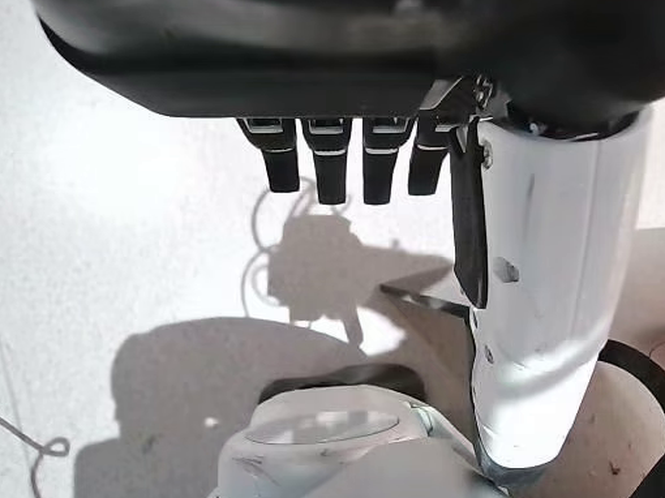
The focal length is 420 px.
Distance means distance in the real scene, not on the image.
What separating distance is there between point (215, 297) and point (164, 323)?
0.058m

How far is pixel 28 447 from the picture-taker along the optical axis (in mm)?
449

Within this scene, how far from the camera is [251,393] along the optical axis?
47.3 cm

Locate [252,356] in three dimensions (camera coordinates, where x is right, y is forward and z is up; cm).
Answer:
(-8.8, 47.9, -11.8)

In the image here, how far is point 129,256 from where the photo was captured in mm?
481

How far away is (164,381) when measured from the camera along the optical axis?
46.8 centimetres

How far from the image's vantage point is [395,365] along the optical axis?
0.491m

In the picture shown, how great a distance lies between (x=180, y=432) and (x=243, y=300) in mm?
147

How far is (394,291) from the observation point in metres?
0.499

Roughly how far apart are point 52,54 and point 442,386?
601 mm

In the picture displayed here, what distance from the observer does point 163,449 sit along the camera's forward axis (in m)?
0.459

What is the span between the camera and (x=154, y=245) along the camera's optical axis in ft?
1.592

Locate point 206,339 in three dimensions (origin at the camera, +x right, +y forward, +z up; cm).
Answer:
(-13.7, 47.7, -9.8)

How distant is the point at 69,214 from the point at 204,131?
17.2 centimetres

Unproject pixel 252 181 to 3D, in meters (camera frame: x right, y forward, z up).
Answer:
(-0.095, 0.507, 0.081)

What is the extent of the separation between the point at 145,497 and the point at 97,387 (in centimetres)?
12.1

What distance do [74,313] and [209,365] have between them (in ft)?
0.494

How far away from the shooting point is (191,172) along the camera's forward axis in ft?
1.647
